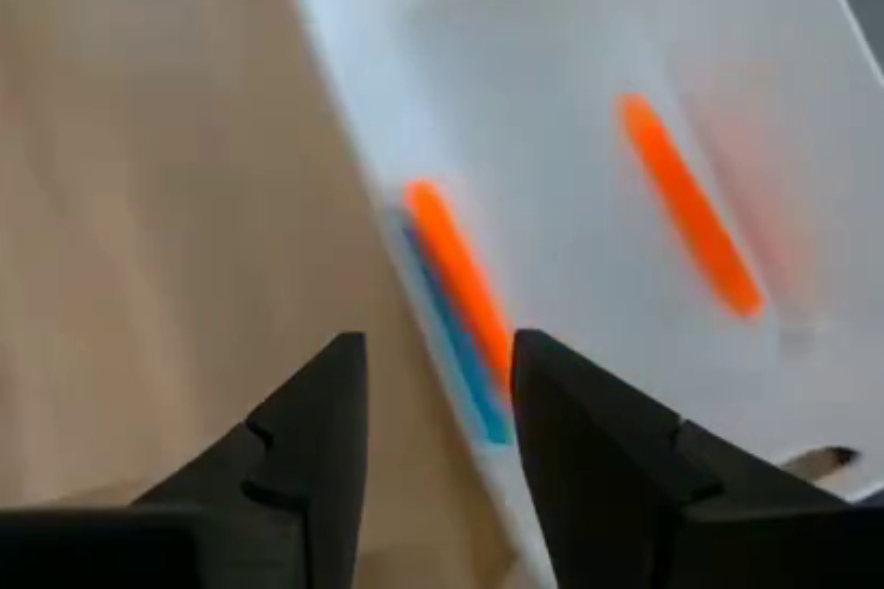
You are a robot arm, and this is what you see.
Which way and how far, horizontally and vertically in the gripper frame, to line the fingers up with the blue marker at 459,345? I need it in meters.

right 0.016 meters, down 0.060 meters

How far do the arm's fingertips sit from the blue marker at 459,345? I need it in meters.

~0.129 meters

